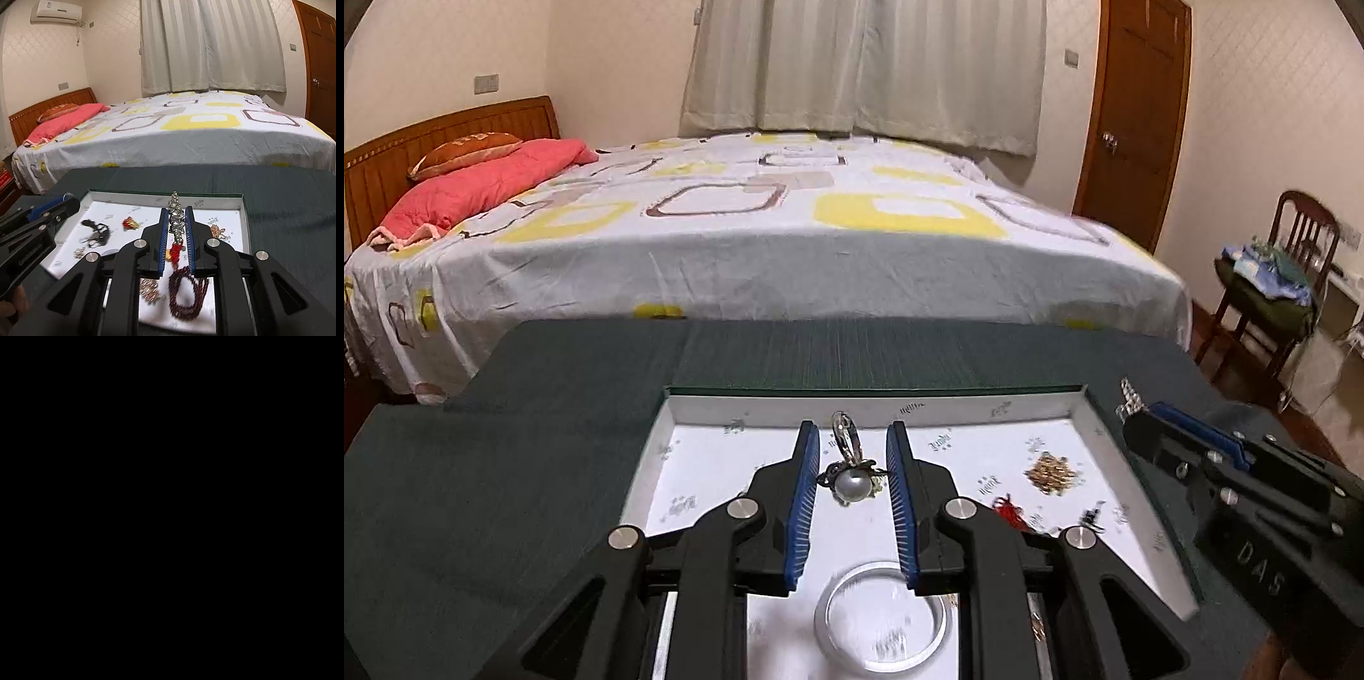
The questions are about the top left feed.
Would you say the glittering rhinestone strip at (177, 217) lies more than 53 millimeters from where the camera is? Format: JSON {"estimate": true}
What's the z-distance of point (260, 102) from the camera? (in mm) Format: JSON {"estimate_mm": 1042}
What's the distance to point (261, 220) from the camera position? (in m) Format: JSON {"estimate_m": 0.228}
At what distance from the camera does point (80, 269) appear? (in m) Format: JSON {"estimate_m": 0.050}
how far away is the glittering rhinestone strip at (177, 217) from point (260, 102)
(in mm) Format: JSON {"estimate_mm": 1304}
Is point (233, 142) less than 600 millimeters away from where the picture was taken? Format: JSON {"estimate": true}
